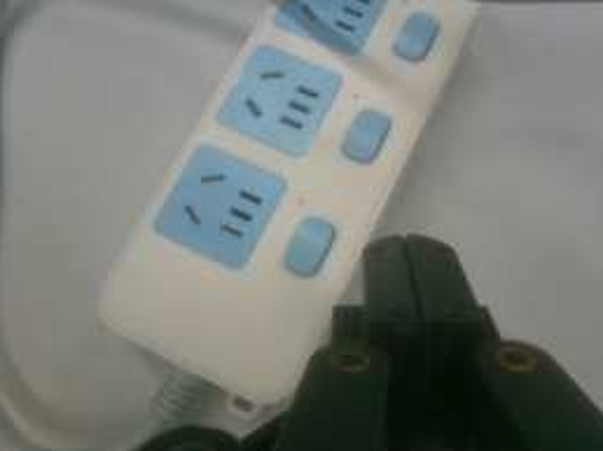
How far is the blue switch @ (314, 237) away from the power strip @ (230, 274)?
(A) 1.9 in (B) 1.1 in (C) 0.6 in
B
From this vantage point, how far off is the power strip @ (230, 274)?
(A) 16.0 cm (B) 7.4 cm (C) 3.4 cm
A
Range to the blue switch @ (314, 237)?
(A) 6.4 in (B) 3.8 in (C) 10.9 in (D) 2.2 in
A
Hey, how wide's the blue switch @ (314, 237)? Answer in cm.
1.2 cm
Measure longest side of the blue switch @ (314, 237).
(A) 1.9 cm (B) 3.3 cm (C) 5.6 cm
A
